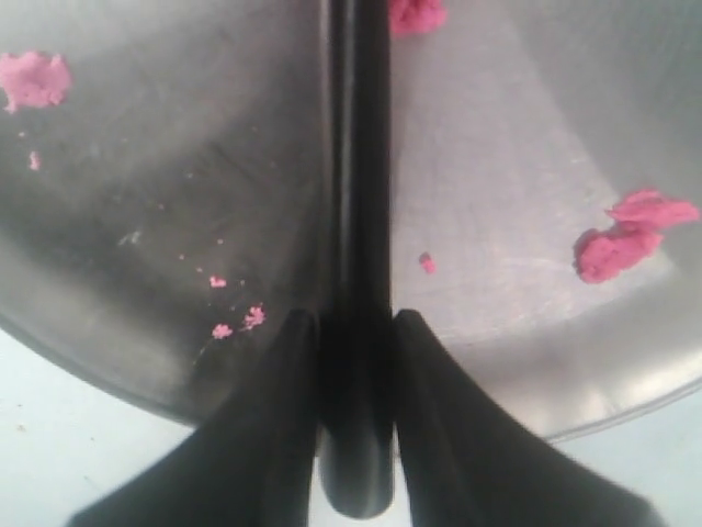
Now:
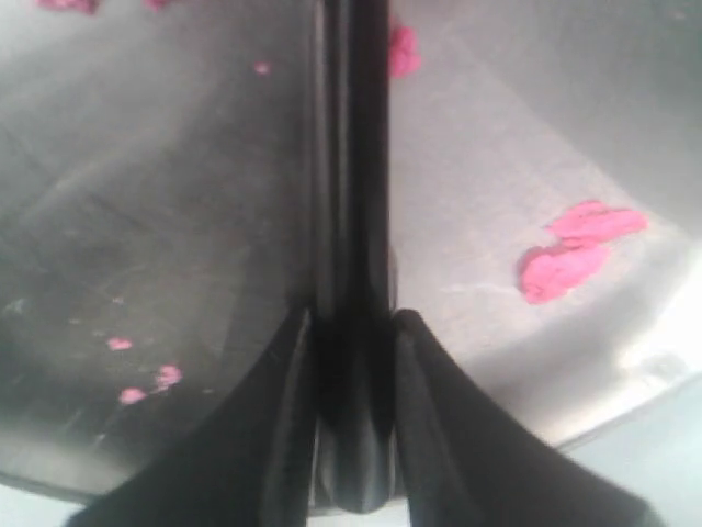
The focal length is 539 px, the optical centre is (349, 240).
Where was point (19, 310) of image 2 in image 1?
[135, 241]
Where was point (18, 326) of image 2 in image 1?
[134, 255]
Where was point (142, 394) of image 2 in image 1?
[230, 331]
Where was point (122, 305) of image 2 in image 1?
[222, 246]
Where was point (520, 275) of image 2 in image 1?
[578, 254]
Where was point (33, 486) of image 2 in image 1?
[129, 400]
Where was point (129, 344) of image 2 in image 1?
[224, 283]
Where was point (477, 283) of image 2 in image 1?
[537, 258]
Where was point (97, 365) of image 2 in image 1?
[194, 298]
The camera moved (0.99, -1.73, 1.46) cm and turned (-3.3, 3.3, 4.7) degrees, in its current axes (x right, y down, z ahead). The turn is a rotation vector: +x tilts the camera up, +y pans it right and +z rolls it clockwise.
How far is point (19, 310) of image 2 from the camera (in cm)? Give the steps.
Match in image 1: (135, 241)
Lens distortion: small
With the camera's turn undone = (135, 241) rotated by (3.3, -3.3, -4.7) degrees = (98, 229)
Disparity in y = 229 - 310 = -81 px
Pixels from centre = 229 - 240 = -11 px
Depth = (focal length * move down - pixels from centre * move ahead) / disparity = (539 * (-1.73) - (-11) * 1.46) / (-81) = (-932.47 - (-16.06)) / (-81) = -916.41 / (-81) = 11.3 cm
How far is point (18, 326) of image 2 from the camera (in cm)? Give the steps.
Match in image 1: (134, 255)
Lens distortion: small
With the camera's turn undone = (134, 255) rotated by (3.3, -3.3, -4.7) degrees = (98, 243)
Disparity in y = 243 - 326 = -83 px
Pixels from centre = 243 - 240 = 3 px
Depth = (focal length * move down - pixels from centre * move ahead) / disparity = (539 * (-1.73) - 3 * 1.46) / (-83) = (-932.47 - 4.38) / (-83) = -936.85 / (-83) = 11.3 cm
